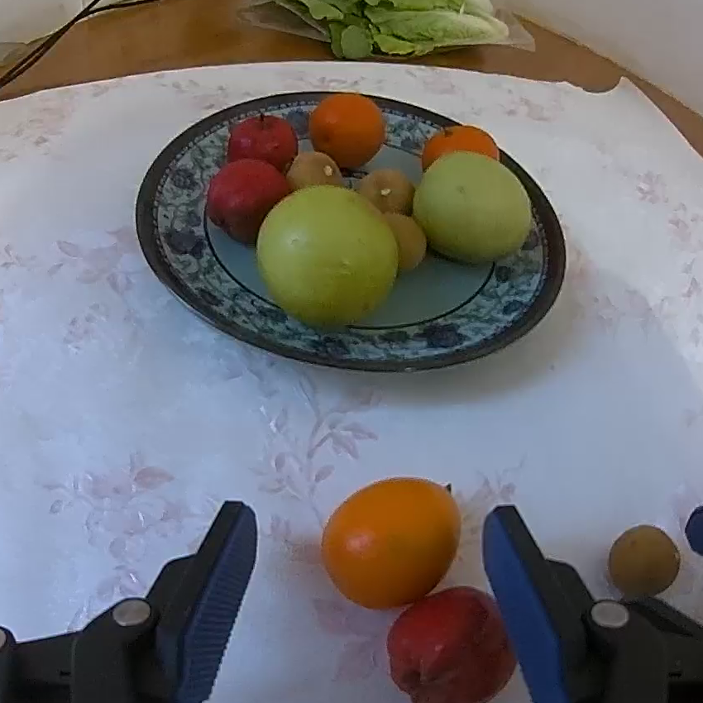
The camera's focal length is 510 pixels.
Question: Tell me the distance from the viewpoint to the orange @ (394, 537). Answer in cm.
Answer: 11.5 cm, roughly.

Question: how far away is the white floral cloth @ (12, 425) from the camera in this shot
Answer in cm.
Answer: It's roughly 13.8 cm from the lens.

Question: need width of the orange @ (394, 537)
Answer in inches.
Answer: 1.4 in or so.

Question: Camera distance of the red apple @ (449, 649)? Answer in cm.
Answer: 10.2 cm.

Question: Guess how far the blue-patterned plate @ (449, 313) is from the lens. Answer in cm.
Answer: It's roughly 18.4 cm from the lens.

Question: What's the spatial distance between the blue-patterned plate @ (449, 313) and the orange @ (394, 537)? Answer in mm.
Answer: ~95 mm

